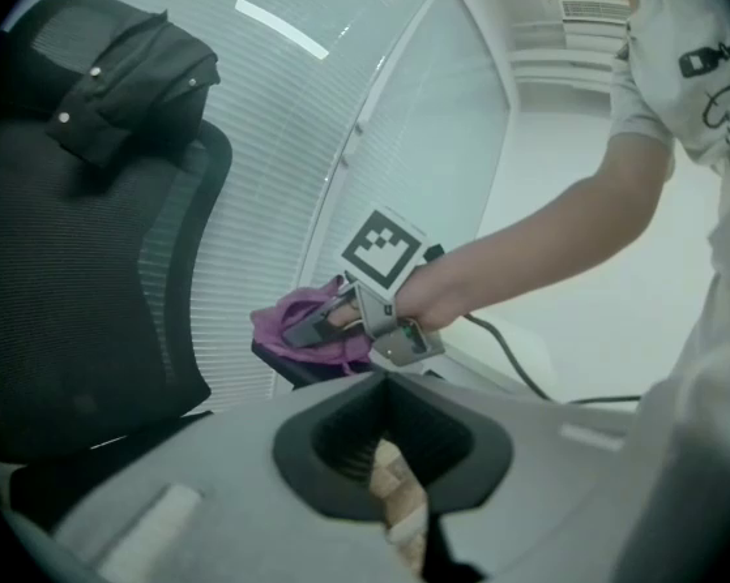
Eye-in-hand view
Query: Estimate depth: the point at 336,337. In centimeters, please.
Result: 21.5 cm.
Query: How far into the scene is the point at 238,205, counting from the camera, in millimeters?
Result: 382 mm.
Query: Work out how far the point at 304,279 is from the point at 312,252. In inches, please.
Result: 3.1 in.
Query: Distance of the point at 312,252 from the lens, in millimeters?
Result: 519 mm.
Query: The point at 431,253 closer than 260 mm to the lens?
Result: Yes.
